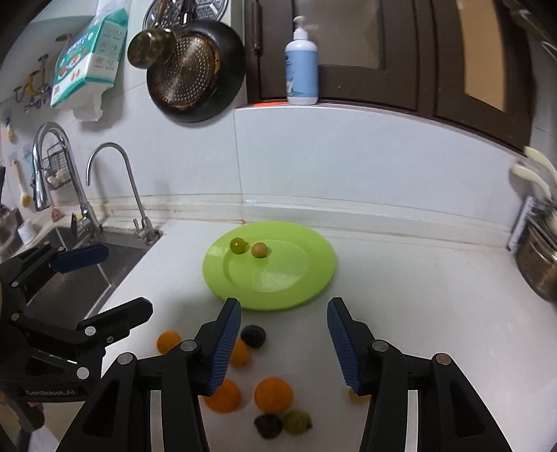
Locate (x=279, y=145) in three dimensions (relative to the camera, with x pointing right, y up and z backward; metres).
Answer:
(0.001, 0.155, -0.412)

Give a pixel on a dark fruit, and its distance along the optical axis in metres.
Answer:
(252, 335), 0.239 metres

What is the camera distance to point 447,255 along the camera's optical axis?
375mm

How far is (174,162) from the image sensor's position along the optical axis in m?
0.472

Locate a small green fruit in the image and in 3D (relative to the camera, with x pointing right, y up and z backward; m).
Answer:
[238,245], at (-0.071, -0.034, -0.392)

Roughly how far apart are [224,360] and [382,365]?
0.061m

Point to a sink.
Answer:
(73,280)

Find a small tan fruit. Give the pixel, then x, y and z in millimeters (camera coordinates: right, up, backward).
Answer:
(260, 250), at (-32, -41, -384)

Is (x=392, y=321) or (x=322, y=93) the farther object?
(x=322, y=93)

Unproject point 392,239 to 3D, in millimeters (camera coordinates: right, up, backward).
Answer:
(237, -26, -428)

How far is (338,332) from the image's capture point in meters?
0.091

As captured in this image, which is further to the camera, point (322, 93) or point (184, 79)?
point (322, 93)

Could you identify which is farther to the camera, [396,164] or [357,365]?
[396,164]

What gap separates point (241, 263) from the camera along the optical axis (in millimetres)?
377

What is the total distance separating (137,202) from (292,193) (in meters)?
0.345

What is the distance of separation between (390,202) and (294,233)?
210 mm

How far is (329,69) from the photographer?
1.210 feet

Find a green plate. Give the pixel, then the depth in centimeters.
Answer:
[310, 283], 32.0 centimeters

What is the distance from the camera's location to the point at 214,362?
0.068m

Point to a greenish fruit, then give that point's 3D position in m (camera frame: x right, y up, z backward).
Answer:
(297, 422), at (0.017, -0.182, -0.149)

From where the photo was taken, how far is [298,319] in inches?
11.13

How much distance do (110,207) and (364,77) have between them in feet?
2.571

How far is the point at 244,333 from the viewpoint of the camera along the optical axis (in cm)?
24.3
